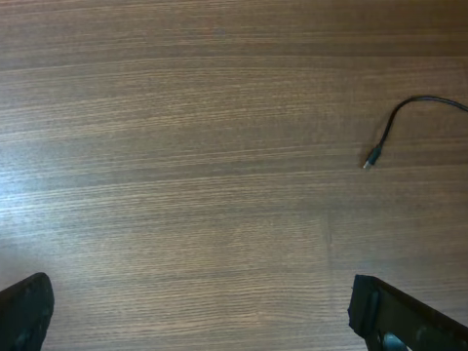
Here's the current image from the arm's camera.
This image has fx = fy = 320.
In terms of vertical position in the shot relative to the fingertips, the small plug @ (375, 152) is further up.
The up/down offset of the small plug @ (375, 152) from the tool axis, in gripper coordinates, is 1.6 inches down.
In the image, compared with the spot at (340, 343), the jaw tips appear higher.
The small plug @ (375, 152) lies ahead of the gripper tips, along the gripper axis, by 9.1 inches.
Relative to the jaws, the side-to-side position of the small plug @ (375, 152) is 6.7 inches right.
